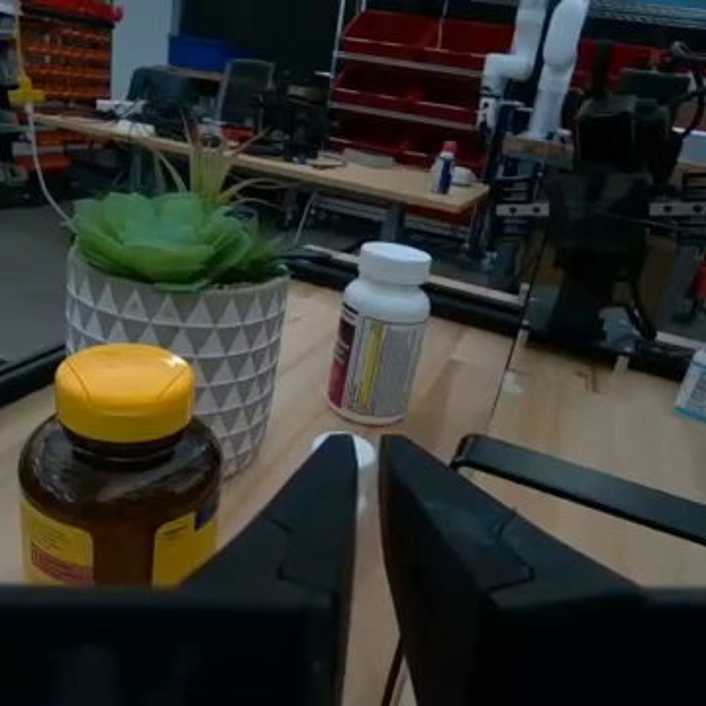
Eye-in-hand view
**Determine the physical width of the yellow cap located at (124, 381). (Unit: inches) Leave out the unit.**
1.7

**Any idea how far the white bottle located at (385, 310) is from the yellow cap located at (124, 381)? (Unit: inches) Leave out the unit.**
10.7

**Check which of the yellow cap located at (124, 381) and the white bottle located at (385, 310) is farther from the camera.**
white bottle

